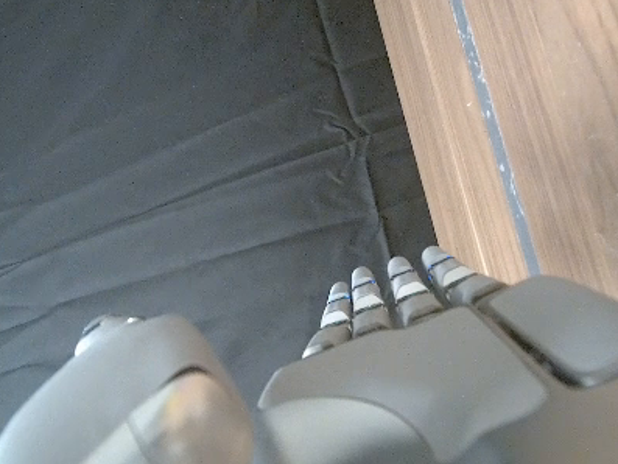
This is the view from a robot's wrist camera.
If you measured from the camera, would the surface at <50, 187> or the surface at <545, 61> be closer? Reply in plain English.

Comparing how far the surface at <50, 187> and the surface at <545, 61> are from the camera, the nearer is the surface at <545, 61>.

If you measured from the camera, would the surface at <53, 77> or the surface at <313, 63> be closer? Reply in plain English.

Comparing how far the surface at <53, 77> and the surface at <313, 63> are from the camera, the nearer is the surface at <313, 63>.

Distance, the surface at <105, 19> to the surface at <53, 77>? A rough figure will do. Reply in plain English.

A string stretched from the surface at <105, 19> to the surface at <53, 77> would measure 13cm.

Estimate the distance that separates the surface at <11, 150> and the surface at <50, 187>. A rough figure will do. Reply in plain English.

The actual distance between the surface at <11, 150> and the surface at <50, 187> is close to 11cm.

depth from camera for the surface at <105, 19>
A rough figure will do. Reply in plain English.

The distance between the lens and the surface at <105, 19> is 65cm.

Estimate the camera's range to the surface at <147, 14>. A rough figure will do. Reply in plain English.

In this image, the depth of the surface at <147, 14> is roughly 63cm.

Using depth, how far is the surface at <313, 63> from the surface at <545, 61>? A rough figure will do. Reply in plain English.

The surface at <545, 61> lies at a distance from the surface at <313, 63> of about 44cm.

